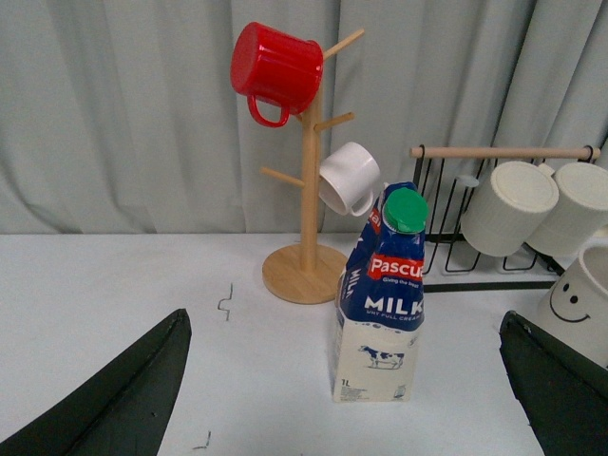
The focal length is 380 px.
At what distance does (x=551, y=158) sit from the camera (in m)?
0.479

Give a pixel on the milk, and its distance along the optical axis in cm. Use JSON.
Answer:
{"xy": [380, 304], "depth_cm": 28.0}

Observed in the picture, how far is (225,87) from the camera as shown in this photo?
1.545 feet

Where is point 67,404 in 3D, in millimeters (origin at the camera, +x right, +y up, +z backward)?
(-42, -30, -66)

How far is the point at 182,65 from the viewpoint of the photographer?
0.449 meters

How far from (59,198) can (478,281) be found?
617 mm

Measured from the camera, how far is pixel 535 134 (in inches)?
20.54

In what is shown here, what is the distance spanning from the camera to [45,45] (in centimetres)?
42.9

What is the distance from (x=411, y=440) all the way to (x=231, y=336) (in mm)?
213

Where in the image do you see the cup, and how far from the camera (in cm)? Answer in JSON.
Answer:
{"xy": [579, 302], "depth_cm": 35.8}

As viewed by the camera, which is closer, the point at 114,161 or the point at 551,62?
the point at 551,62

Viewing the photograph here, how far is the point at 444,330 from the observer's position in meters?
0.443

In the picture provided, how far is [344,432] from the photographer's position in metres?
0.335

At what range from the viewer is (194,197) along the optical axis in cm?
56.4

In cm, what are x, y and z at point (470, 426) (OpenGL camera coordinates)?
(15.1, -17.5, -34.2)

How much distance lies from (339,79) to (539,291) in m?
0.384

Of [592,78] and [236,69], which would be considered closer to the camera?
[236,69]

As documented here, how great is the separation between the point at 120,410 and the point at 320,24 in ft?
1.521

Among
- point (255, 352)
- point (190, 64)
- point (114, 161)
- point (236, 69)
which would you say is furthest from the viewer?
point (114, 161)
